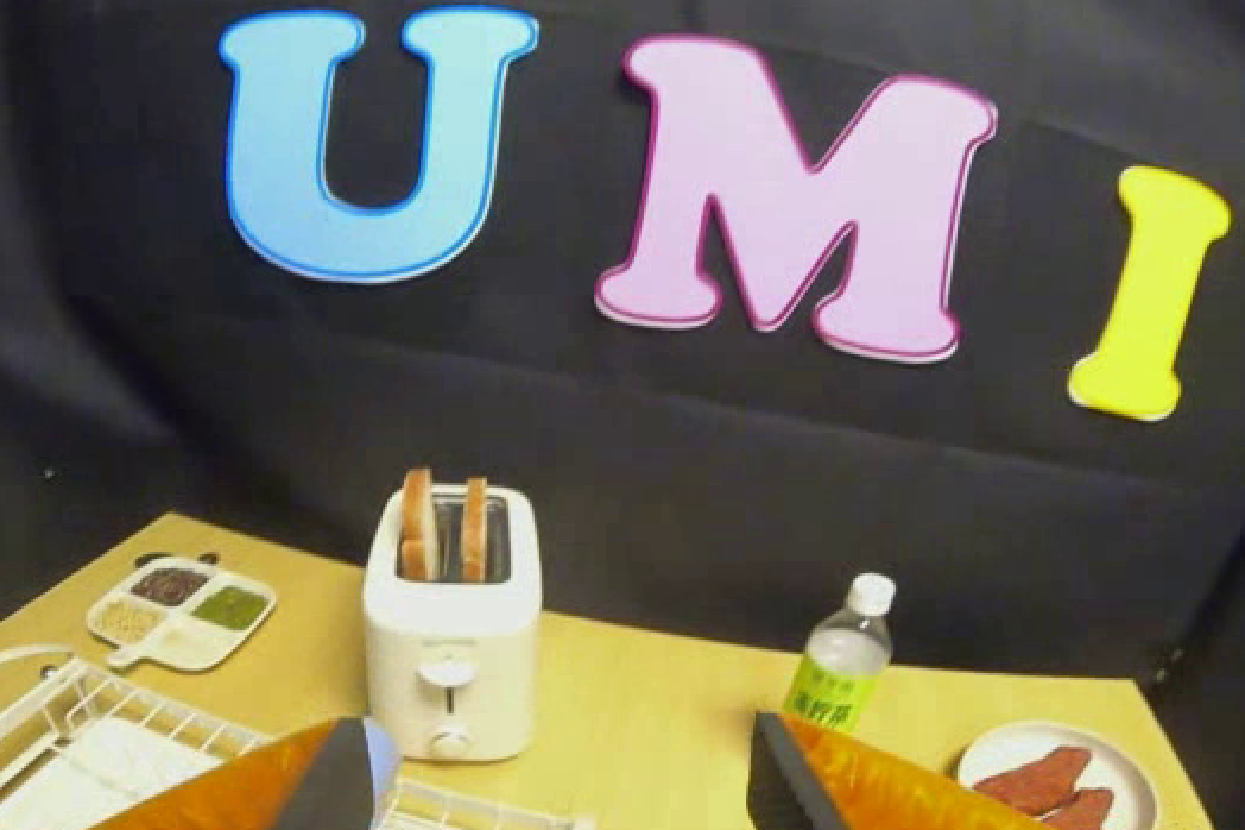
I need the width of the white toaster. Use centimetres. 11.2 cm
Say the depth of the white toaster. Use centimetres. 46.3 cm
